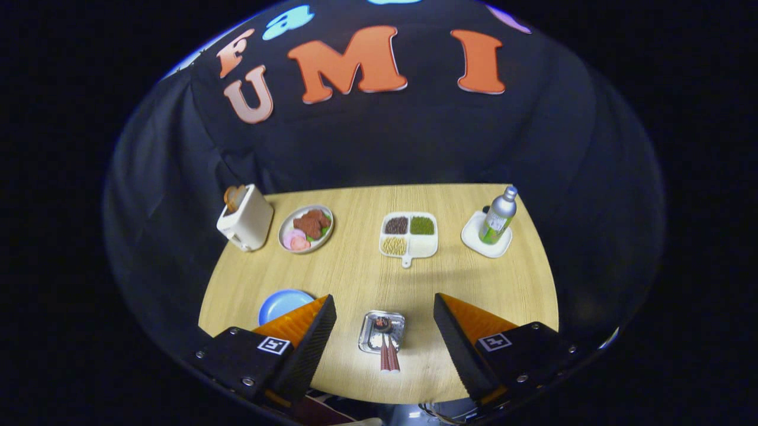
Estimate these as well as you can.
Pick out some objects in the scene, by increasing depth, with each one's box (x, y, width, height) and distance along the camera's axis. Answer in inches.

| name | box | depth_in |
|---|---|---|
| square metal tray | [358, 310, 47, 44] | 10.6 |
| green bottle | [478, 185, 40, 59] | 13.3 |
| blue plate | [258, 289, 56, 36] | 16.2 |
| white divided tray | [461, 211, 52, 48] | 18.5 |
| white divided tray | [379, 212, 59, 56] | 18.5 |
| bread slice | [224, 185, 23, 28] | 19.0 |
| white toaster | [217, 185, 57, 66] | 19.7 |
| round food plate | [278, 205, 57, 49] | 21.6 |

